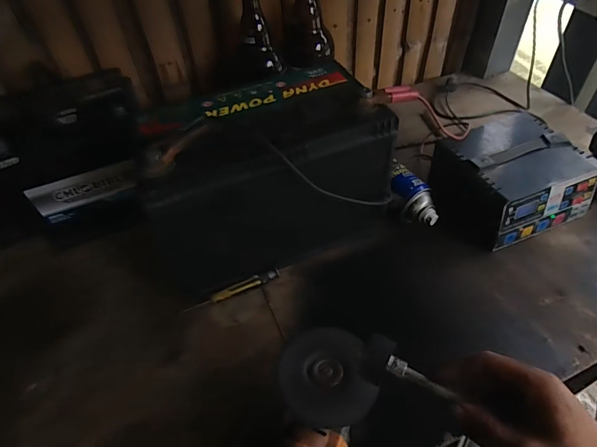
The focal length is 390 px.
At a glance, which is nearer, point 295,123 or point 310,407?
point 310,407

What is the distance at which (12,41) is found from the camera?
1.882 ft

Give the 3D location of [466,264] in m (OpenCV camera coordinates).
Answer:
(0.239, 0.059, 0.552)

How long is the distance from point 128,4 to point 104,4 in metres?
0.033

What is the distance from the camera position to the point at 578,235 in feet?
1.866

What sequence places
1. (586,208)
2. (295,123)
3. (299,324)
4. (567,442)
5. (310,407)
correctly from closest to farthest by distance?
(567,442)
(310,407)
(295,123)
(299,324)
(586,208)

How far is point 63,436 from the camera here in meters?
0.434

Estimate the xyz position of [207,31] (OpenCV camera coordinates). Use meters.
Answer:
(-0.158, -0.334, 0.673)

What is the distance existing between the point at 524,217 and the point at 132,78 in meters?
0.658

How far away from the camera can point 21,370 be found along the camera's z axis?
490 millimetres

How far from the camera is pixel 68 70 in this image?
61.4 cm

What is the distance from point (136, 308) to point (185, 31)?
46.1cm

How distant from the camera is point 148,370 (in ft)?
1.525

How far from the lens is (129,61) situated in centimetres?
65.4

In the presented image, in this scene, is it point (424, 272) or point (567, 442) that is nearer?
point (567, 442)

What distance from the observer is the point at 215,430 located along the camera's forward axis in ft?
1.392

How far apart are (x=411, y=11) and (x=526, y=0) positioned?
0.761 ft

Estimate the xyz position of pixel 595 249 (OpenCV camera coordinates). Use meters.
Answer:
(0.422, 0.037, 0.550)

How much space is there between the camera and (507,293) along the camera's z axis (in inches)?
20.21

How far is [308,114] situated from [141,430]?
0.402 metres

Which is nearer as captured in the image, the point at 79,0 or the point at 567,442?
the point at 567,442

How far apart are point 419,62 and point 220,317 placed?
0.725m

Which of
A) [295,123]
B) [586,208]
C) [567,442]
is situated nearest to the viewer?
[567,442]
